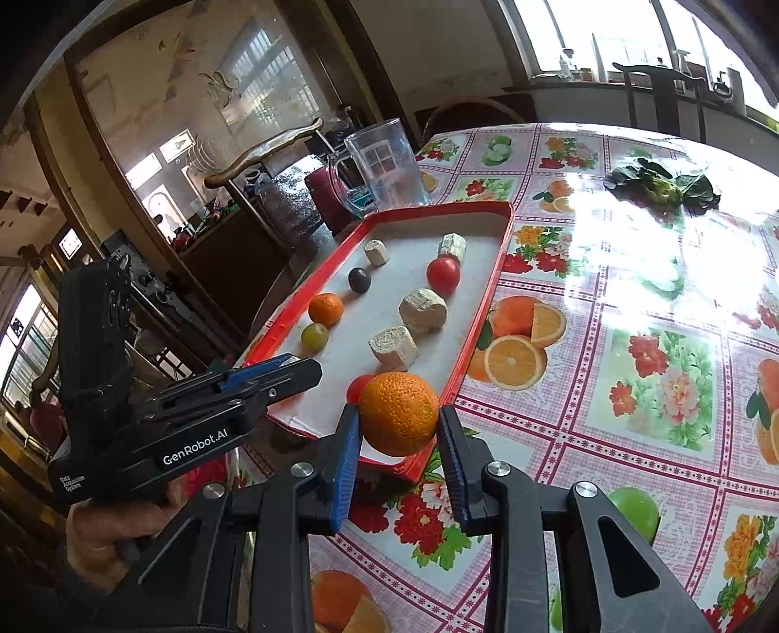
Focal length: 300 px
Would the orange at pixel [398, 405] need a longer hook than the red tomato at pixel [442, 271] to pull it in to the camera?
No
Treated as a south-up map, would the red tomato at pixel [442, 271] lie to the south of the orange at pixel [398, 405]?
Yes
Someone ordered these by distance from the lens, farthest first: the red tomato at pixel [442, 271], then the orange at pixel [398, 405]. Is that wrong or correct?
Correct
